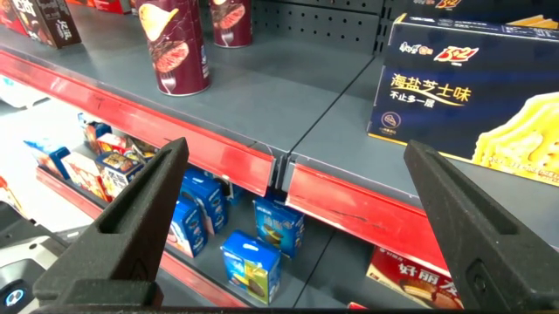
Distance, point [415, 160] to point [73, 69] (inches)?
19 inches
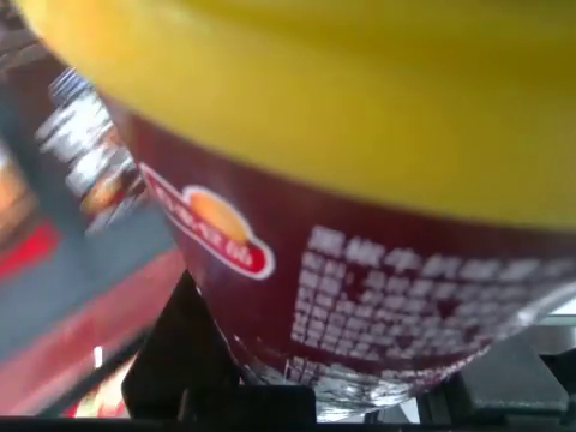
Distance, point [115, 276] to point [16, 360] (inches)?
3 inches
